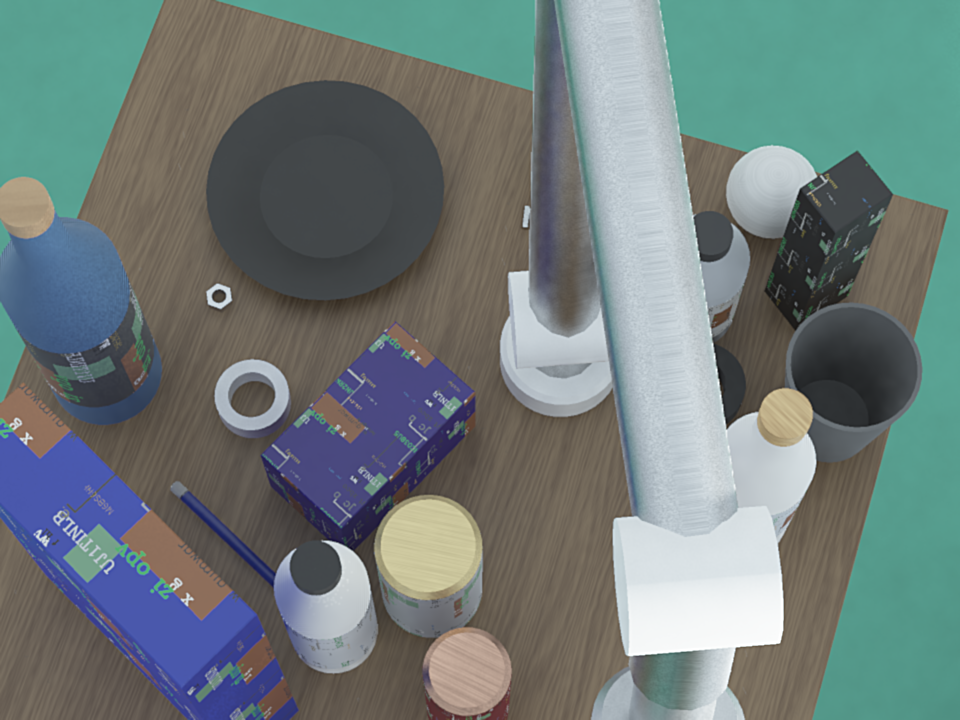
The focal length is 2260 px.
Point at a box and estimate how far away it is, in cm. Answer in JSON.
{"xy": [827, 238], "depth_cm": 139.6}
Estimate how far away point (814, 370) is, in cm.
151.8
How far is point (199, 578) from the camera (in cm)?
119.5
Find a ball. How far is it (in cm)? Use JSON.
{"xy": [767, 189], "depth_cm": 152.0}
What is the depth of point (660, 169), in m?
1.011
